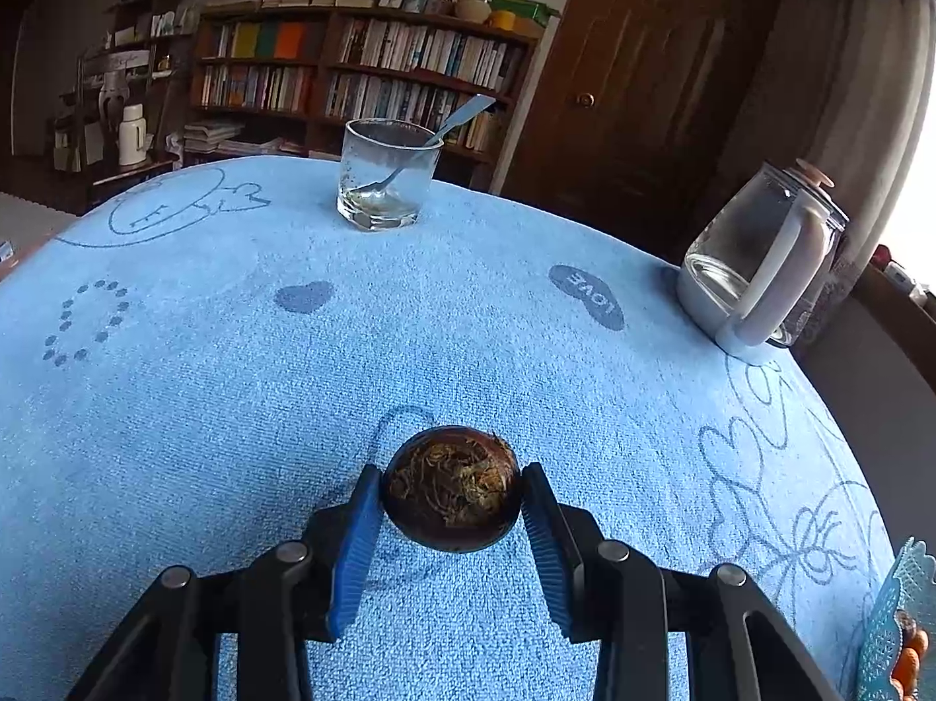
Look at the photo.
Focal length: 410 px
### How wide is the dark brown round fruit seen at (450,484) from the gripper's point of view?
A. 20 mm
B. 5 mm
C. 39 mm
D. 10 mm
C

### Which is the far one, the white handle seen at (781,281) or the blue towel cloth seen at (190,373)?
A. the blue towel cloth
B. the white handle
B

